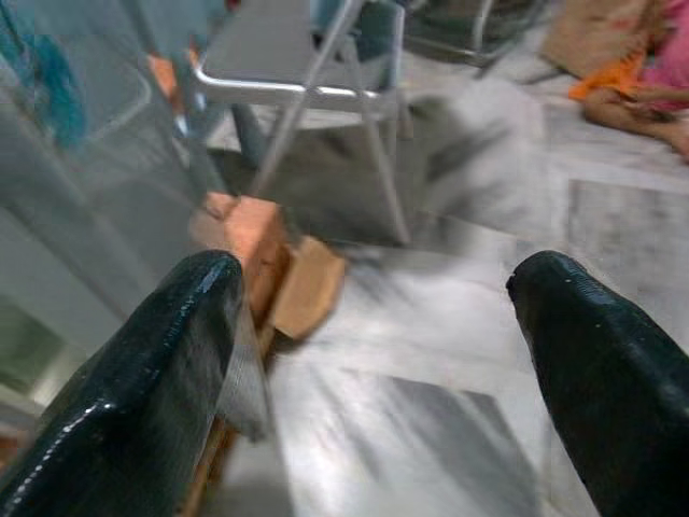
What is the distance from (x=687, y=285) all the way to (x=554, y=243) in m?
0.271

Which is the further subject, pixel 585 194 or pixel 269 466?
pixel 585 194

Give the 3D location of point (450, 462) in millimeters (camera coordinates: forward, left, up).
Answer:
(761, -188, -364)

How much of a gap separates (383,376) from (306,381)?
152mm

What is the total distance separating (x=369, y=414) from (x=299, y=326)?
215 millimetres

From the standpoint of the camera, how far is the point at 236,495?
74.8cm

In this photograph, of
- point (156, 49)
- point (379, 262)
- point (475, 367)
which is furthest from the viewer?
point (379, 262)

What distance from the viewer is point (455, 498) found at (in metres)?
0.728

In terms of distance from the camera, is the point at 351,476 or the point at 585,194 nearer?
the point at 351,476

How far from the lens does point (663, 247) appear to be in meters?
0.991

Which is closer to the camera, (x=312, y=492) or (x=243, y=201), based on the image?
(x=312, y=492)

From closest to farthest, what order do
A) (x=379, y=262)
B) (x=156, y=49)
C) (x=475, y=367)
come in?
(x=156, y=49) → (x=475, y=367) → (x=379, y=262)

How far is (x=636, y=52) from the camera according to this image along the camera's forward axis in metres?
1.267

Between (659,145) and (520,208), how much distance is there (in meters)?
0.484

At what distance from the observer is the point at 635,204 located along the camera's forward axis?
1078 millimetres

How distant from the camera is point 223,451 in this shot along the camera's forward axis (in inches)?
31.06

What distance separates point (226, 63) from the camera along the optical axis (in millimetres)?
808

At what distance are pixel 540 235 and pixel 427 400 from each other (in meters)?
0.492

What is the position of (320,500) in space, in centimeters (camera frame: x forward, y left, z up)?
(73.6, 3.8, -41.5)

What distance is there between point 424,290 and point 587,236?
41.8 cm

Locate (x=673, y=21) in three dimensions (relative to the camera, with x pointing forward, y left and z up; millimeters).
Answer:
(1150, -868, 611)

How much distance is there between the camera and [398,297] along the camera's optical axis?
0.956 metres

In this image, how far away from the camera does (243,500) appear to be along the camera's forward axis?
743mm
